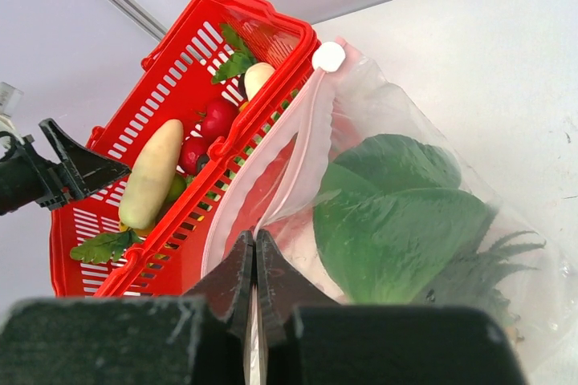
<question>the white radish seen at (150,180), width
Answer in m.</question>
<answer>0.068 m</answer>
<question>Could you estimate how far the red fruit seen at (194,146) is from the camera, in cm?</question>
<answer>60.9 cm</answer>
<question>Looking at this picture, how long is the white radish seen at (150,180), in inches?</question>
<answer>7.8 in</answer>
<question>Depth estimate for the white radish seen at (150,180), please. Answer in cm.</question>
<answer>55.4 cm</answer>
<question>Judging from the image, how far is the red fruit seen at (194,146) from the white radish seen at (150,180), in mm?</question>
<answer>103 mm</answer>
